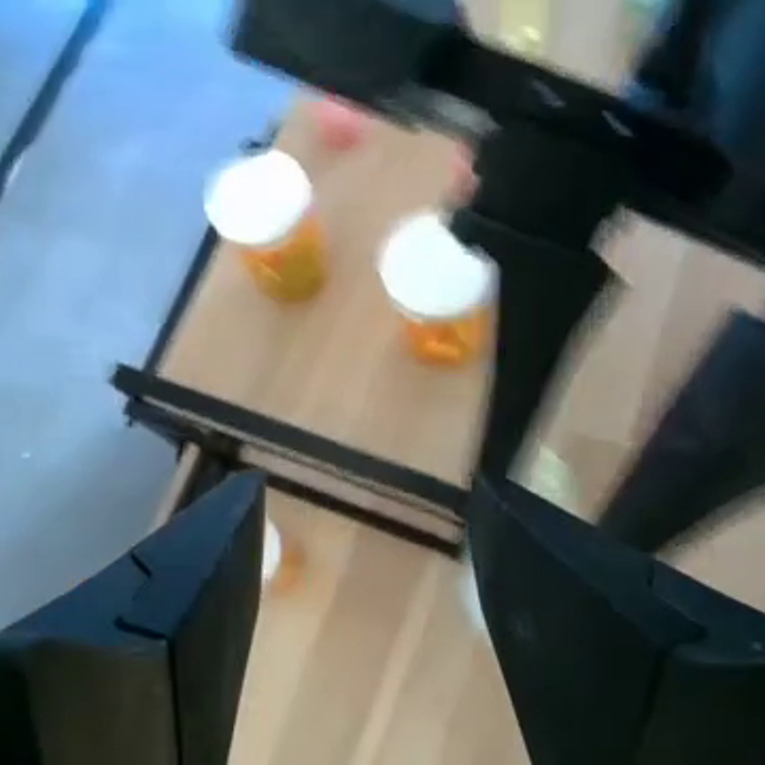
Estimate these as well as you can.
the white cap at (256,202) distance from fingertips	23 cm
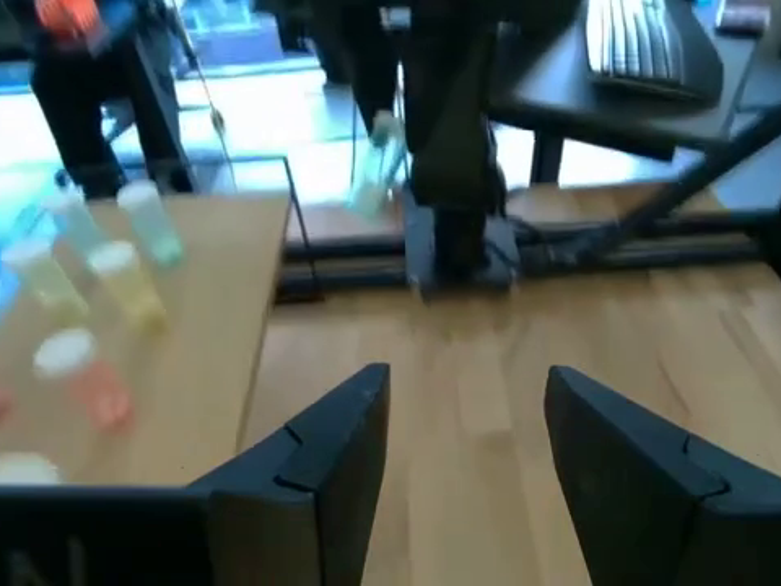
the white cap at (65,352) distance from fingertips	26 cm
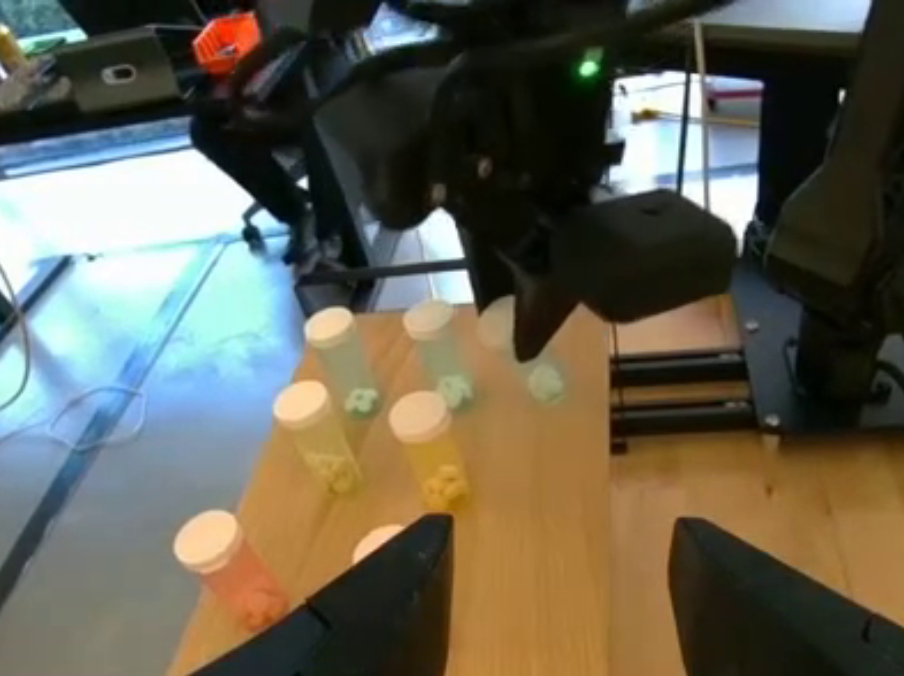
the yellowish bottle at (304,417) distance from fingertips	27 cm
